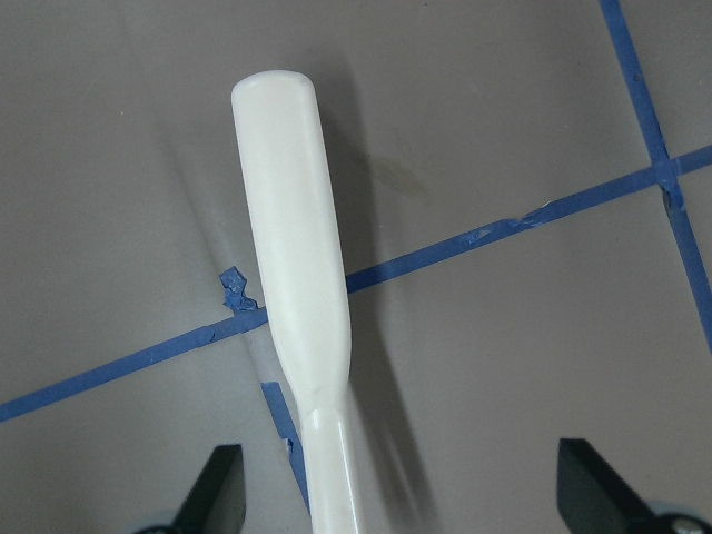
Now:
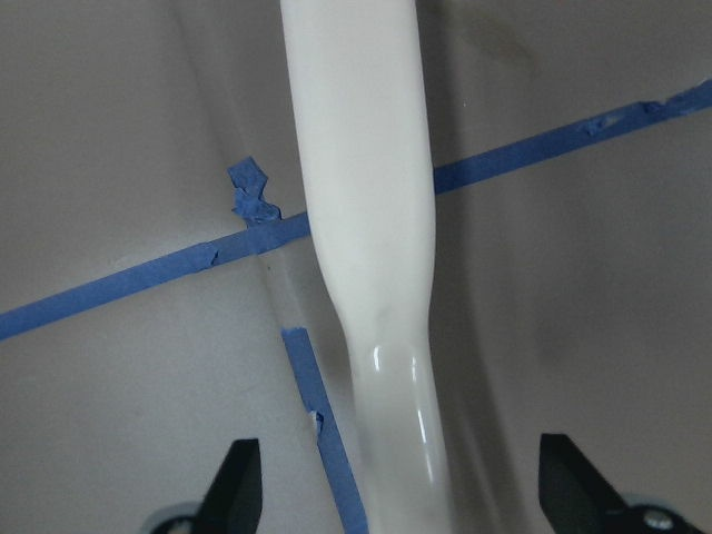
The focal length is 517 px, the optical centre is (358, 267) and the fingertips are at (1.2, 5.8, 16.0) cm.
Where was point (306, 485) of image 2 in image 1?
[282, 489]
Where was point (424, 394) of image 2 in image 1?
[345, 444]
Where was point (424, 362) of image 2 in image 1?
[345, 422]
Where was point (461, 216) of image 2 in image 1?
[380, 303]
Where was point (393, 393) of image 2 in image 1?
[326, 442]
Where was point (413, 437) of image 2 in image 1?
[339, 472]
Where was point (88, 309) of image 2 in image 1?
[127, 374]
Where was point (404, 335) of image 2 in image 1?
[331, 404]
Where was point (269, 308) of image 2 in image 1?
[252, 370]
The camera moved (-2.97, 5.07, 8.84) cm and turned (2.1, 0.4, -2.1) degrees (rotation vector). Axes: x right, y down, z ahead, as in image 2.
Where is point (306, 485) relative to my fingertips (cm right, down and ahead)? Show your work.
In image 1: (282, 489)
Lens distortion: small
Without the rotation = (282, 489) rotated by (-2.1, -0.4, 2.1) degrees = (268, 509)
Parallax in x = 268 - 306 = -38 px
Pixels from centre = 268 - 358 = -90 px
Depth = (focal length · move right - pixels from centre · move ahead) / parallax = (517 · (-2.97) - (-90) · 8.84) / (-38) = (-1535.49 - (-795.6)) / (-38) = -739.89 / (-38) = 19.5 cm
Right of the camera = (x - centre x) · depth / focal length = (306 - 358) · 19.5 / 517 = -2.0 cm
Down from the camera = (y - centre y) · depth / focal length = (485 - 267) · 19.5 / 517 = 8.2 cm
Offset = (right, down, depth) - fingertips = (-2.0, 8.2, 19.5) - (1.2, 5.8, 16.0) = (-3.2, 2.4, 3.5) cm
If I closed now, would that point be between the fingertips? no
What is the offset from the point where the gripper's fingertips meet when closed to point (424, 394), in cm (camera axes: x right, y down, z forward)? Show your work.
In image 1: (345, 444)
Lens distortion: small
Without the rotation = (345, 444) rotated by (-2.1, -0.4, 2.1) degrees = (334, 465)
Parallax in x = 334 - 424 = -90 px
Pixels from centre = 334 - 358 = -24 px
Depth = (focal length · move right - pixels from centre · move ahead) / parallax = (517 · (-2.97) - (-24) · 8.84) / (-90) = (-1535.49 - (-212.16)) / (-90) = -1323.33 / (-90) = 14.7 cm
Right of the camera = (x - centre x) · depth / focal length = (424 - 358) · 14.7 / 517 = 1.9 cm
Down from the camera = (y - centre y) · depth / focal length = (394 - 267) · 14.7 / 517 = 3.6 cm
Offset = (right, down, depth) - fingertips = (1.9, 3.6, 14.7) - (1.2, 5.8, 16.0) = (0.7, -2.2, -1.3) cm
If I closed now, would that point be between the fingertips? no
